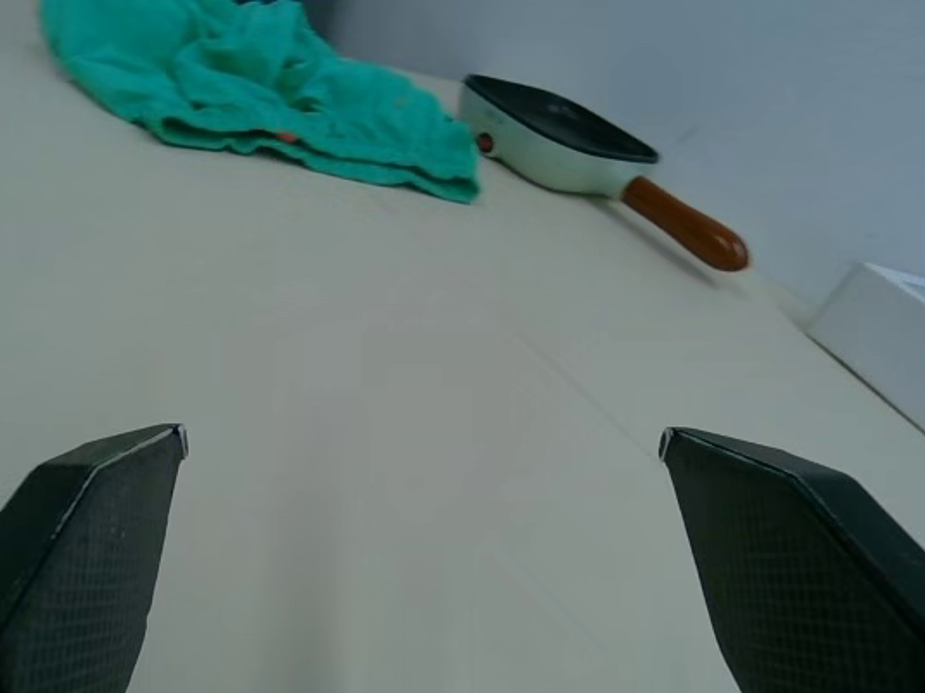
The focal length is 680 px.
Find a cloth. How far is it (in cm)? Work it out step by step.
Pixel: (211, 73)
Opposite edges: (47, 35), (448, 115)
Span in the image = √((448 - 47)² + (115 - 35)²) = 409 px
Real span ≈ 27.8 cm
Depth = focal length · real span / span in the image = 680 · 27.8 / 409 = 46.2 cm
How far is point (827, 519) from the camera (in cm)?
6.5
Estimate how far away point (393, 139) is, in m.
0.50
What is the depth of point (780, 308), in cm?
57.5
